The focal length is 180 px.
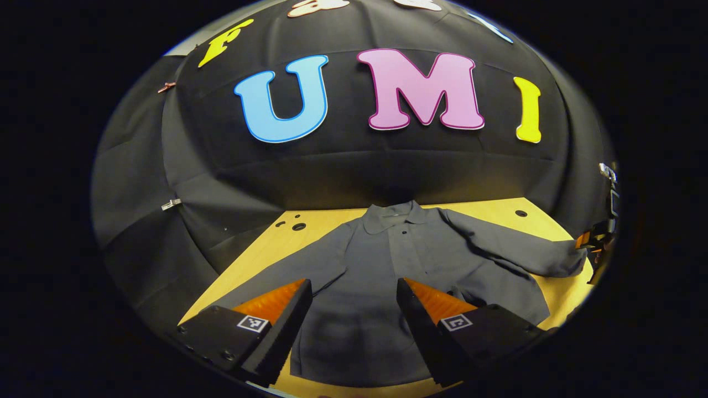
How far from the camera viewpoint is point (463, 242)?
37.1cm

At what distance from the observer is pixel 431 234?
0.454 meters

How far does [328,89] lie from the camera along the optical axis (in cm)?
39.8

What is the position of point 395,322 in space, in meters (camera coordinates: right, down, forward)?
(0.071, 0.227, 0.229)

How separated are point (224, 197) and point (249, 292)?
0.546 m

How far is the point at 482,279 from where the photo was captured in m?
0.244

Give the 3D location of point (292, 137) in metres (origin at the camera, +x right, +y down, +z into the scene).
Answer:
(-0.192, -0.236, 0.503)

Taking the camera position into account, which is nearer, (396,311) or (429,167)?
(396,311)

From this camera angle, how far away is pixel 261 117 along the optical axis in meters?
0.464

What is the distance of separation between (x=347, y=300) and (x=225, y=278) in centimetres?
36.0

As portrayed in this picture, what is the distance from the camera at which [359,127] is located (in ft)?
1.521

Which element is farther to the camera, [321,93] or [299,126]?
[299,126]

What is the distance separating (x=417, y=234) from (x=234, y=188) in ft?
2.501

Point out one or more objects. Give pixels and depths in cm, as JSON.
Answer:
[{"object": "dark grey long-sleeved shirt", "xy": [387, 265], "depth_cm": 37.8}, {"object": "yellow wooden table", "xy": [260, 249], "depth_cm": 50.1}]

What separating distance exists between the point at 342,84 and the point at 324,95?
64mm

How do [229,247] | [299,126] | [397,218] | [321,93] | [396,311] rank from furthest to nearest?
[229,247] → [397,218] → [299,126] → [321,93] → [396,311]

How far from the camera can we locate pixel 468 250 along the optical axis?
1.116 feet

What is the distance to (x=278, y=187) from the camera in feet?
2.144
